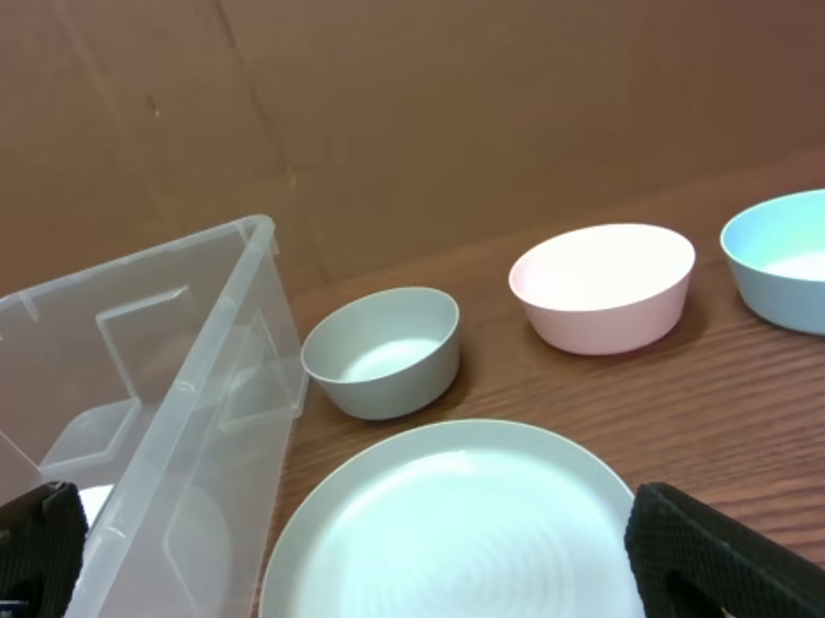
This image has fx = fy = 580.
### The container seen at (818, 246) — left of the gripper or not?
No

### The plate seen at (456, 530) — left of the gripper or not?
No

### The bowl seen at (597, 281) — left of the gripper or not?
No

### My hand camera: how far up or down to the plate seen at (456, 530) from my aim, in mm?
161 mm down

### How much more must the gripper move forward for its fingers to be level with the bowl seen at (597, 281), in mm?
Around 336 mm

### How far ahead of the fingertips is the plate seen at (456, 530), measured along the gripper's pointing direction, in mm?
Around 154 mm

### What depth would a depth sensor at the camera report for the container seen at (818, 246), in mm?
Around 391 mm

